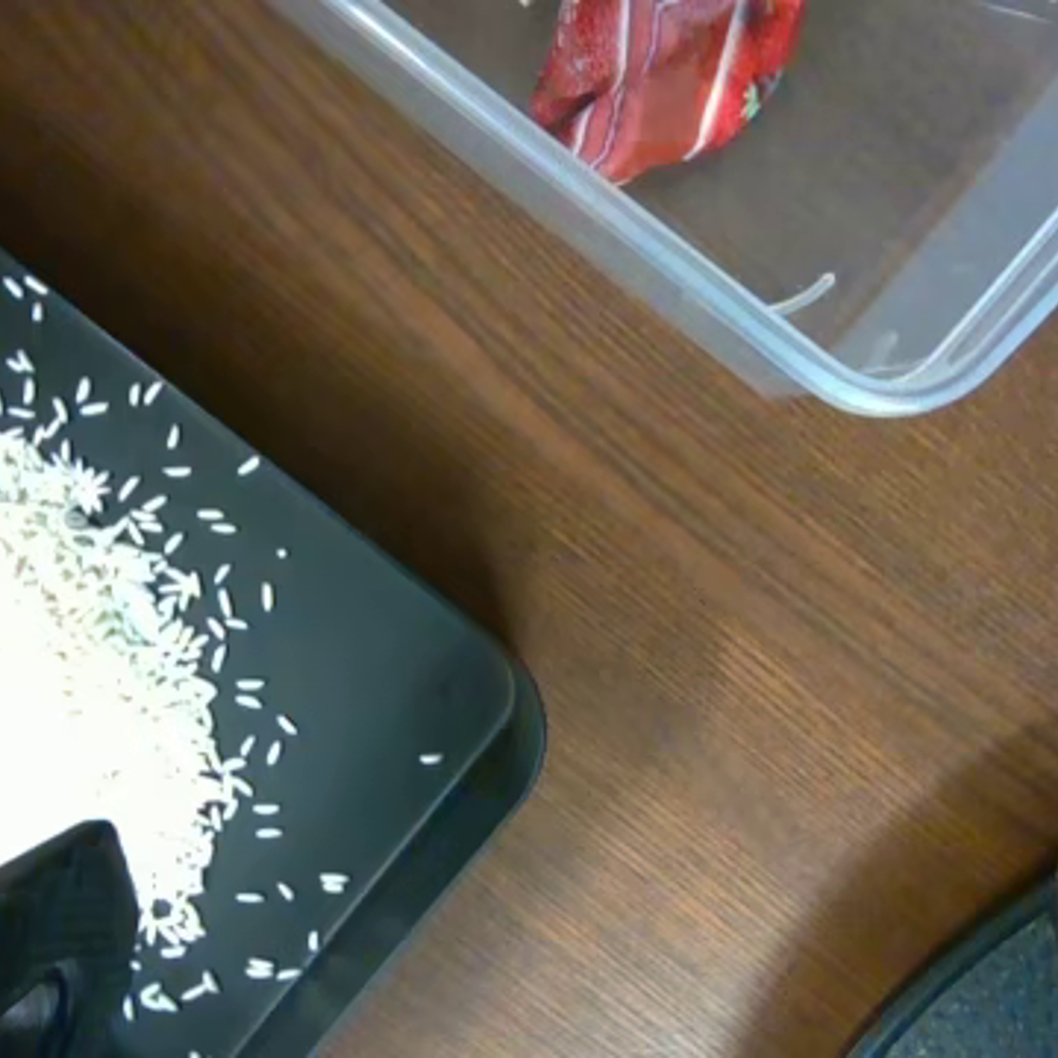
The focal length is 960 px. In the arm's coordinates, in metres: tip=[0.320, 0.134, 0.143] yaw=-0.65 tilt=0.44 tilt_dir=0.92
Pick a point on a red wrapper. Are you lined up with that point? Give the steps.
Red wrapper: at (662, 72)
Going straight down, the gripper lands at: (597, 651)
Gap right in the picture ≈ 0.013 m
Gap up in the picture ≈ 0.137 m
Picture right, in the arm's axes = (cos(yaw), sin(yaw)) = (cos(-0.65), sin(-0.65)) = (0.796, -0.605)
Picture up, in the arm's axes = (-sin(yaw), cos(yaw)) = (0.605, 0.796)
Move = gap right × picture right + gap up × picture up = 0.013 × (0.796, -0.605) + 0.137 × (0.605, 0.796) = (0.093, 0.101) m
Target = tip + move = (0.320, 0.134) + (0.093, 0.101) = (0.413, 0.235) m
Distance to move = √(0.093² + 0.101²) = 0.137 m
Lined up (within 0.02 m)? 0.137 ≥ 0.02, so no
